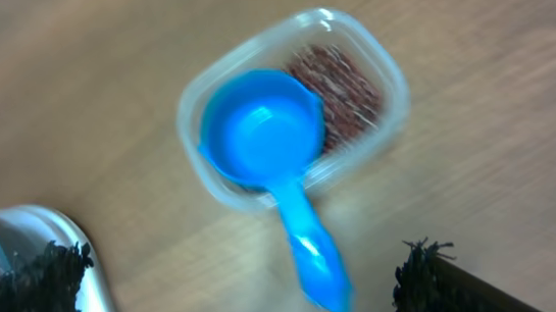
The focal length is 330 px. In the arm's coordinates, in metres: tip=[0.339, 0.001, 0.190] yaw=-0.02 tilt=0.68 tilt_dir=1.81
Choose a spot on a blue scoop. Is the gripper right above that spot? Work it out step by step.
Blue scoop: pixel (262, 130)
Going straight down, the gripper lands at: (283, 241)
Offset right in the image ~ -0.021 m
Offset up in the image ~ 0.088 m
Image right, in the arm's axes = (cos(yaw), sin(yaw)) = (cos(-0.02), sin(-0.02)) = (1.000, -0.020)
Image up, in the arm's axes = (-sin(yaw), cos(yaw)) = (0.020, 1.000)
Move = offset right * image right + offset up * image up = -0.021 * (1.000, -0.020) + 0.088 * (0.020, 1.000) = (-0.019, 0.088) m
Goal = tip + move = (0.339, 0.001) + (-0.019, 0.088) = (0.320, 0.089) m
Distance to move = sqrt((-0.019)**2 + 0.088**2) = 0.090 m
Lined up (within 0.02 m)? 0.090 >= 0.02, so no
